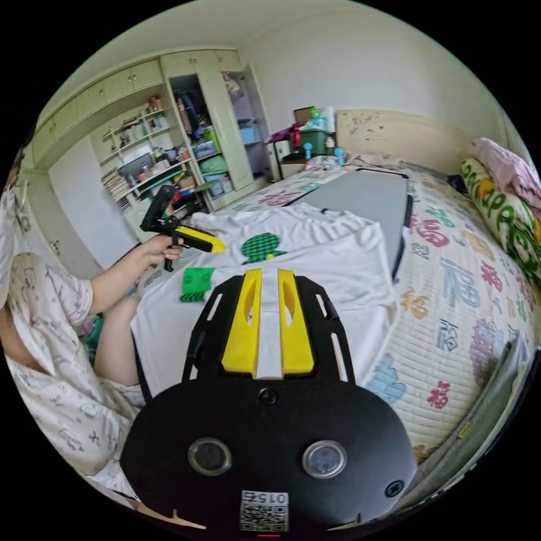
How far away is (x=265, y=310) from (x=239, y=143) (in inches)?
265.30

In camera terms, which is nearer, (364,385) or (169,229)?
(364,385)

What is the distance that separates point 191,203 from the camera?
16.806 ft

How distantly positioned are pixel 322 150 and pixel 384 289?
4.742m

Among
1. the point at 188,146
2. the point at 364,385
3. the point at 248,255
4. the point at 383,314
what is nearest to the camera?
the point at 364,385

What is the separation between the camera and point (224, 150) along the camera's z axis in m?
4.505

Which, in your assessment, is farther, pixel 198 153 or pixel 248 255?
pixel 198 153

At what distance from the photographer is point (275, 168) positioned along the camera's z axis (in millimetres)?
4520

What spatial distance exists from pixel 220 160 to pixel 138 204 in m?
3.278

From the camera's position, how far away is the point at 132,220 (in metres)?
4.100

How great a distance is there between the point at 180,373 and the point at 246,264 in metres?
0.561

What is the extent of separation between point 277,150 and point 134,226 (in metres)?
5.426

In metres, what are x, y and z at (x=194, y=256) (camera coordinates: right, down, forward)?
(-0.493, -0.150, 0.957)

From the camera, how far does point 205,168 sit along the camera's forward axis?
184.81 inches

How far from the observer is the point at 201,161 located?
4.481 metres

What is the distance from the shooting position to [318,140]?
3285 mm

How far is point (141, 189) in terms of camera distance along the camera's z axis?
12.773 ft

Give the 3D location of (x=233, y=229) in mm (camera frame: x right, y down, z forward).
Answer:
(-260, -353, 1074)

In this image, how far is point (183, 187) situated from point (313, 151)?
14.437 ft

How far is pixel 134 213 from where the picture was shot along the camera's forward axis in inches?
159.66

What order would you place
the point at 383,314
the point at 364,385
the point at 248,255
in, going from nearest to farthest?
the point at 364,385, the point at 383,314, the point at 248,255

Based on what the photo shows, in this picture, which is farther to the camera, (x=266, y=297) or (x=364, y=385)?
(x=266, y=297)

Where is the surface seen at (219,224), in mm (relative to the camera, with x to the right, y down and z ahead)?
(-402, -430, 1179)
